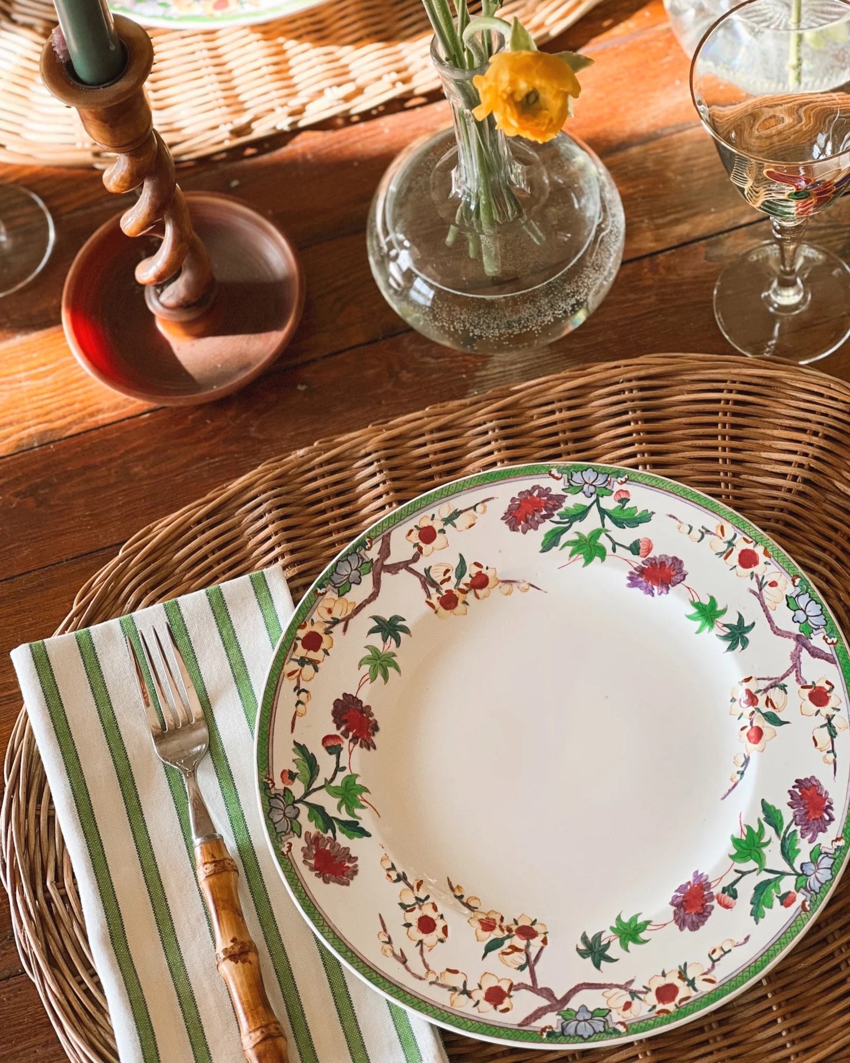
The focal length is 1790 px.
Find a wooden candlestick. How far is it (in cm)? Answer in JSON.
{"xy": [182, 274], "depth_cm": 86.2}
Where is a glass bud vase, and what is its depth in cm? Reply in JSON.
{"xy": [494, 231], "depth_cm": 82.6}
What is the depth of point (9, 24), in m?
0.95
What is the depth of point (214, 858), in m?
0.75
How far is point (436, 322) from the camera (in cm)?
86.4
